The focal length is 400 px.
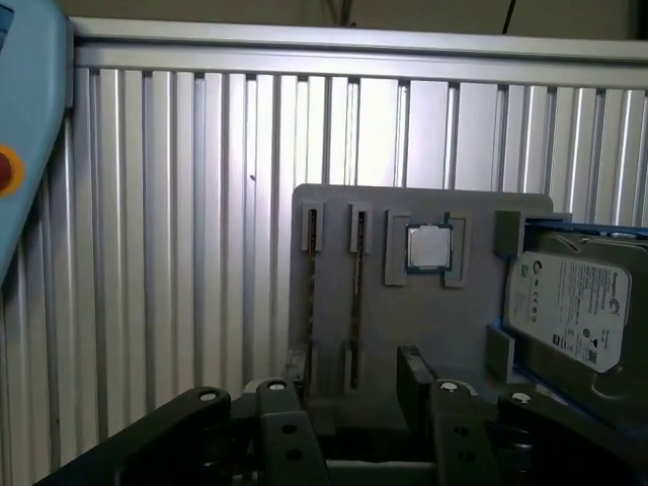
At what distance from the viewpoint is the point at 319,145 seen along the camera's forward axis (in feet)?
1.03

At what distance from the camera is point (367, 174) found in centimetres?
31.6

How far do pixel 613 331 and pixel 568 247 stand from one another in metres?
0.06

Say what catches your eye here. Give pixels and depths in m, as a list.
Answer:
- blue-grey pendant (26, 131): 0.276 m
- processor chip (429, 248): 0.304 m
- grey holder (447, 333): 0.323 m

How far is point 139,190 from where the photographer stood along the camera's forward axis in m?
0.31

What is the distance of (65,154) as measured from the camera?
309mm

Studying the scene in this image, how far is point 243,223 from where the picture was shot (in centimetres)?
31.9

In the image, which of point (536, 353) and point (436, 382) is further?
point (536, 353)

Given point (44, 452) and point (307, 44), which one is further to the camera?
point (44, 452)

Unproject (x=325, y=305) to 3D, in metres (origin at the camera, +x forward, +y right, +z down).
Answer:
(0.318, 0.000, 0.045)

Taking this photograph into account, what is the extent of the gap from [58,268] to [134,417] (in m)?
0.14

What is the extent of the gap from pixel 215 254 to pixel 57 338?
0.15 metres

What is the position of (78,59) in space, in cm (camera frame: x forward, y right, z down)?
(30.2, -18.8, -14.4)

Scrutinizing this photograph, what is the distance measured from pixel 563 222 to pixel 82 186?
35.9 centimetres

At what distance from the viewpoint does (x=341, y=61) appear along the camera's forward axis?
0.31 m

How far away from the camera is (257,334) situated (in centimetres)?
32.7

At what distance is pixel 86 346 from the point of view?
0.33 m
